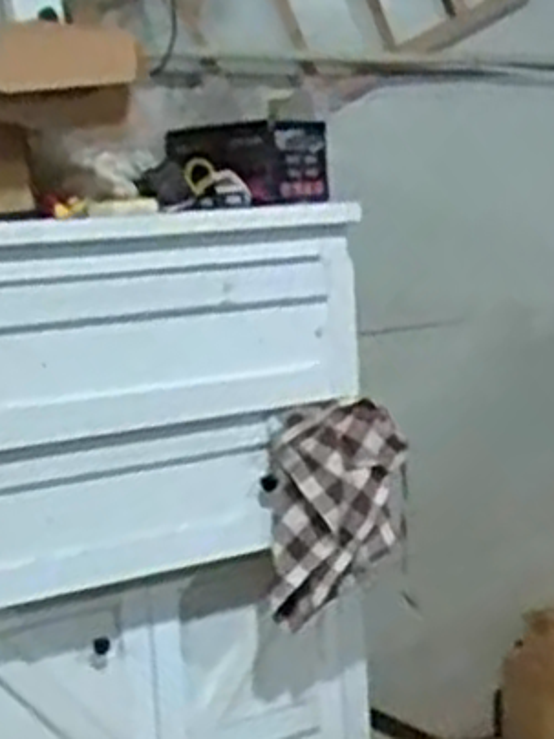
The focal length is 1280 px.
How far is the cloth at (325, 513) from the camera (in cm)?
189.2
